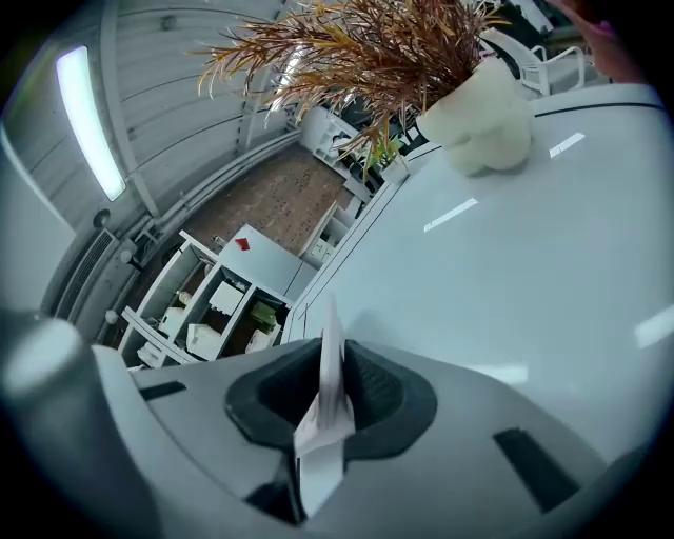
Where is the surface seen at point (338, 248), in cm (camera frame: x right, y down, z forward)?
(0.3, -3.6, 40.9)

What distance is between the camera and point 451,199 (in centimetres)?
14.1

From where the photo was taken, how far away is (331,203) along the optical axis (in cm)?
348.9

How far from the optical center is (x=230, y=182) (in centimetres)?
236.5

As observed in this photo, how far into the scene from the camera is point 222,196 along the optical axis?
7.372 ft

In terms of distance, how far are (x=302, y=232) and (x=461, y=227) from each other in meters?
2.883

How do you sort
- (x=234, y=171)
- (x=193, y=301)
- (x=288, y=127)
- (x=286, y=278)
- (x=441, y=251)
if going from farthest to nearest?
(x=288, y=127)
(x=234, y=171)
(x=286, y=278)
(x=193, y=301)
(x=441, y=251)

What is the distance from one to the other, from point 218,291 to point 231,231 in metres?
1.233

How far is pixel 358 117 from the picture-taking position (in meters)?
3.041

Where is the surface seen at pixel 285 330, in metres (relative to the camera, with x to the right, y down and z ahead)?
(-0.138, 0.182, 0.398)

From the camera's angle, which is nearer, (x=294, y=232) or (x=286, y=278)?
(x=286, y=278)

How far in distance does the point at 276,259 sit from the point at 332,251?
0.845 meters

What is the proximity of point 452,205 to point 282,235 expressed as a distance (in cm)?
272.9

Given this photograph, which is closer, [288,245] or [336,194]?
[288,245]

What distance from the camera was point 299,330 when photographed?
311 millimetres

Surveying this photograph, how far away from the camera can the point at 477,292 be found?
0.265ft

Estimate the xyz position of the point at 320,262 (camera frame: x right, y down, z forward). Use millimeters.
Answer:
(-229, -1, 2179)

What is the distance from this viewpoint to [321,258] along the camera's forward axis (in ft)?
7.179

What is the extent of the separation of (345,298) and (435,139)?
0.723 feet

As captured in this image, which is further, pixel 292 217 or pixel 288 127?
pixel 288 127

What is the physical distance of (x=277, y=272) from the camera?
1.737 m

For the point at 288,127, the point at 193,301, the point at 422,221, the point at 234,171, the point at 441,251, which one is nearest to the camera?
the point at 441,251

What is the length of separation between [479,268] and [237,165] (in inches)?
130.12
